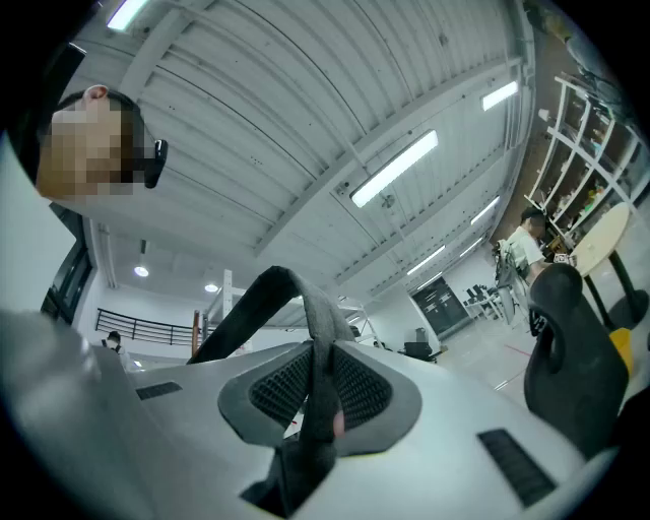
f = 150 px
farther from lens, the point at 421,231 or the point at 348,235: the point at 421,231
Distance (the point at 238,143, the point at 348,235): 193 centimetres
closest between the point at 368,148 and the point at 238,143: the point at 238,143
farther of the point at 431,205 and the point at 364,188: the point at 431,205
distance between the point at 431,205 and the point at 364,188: 209 centimetres
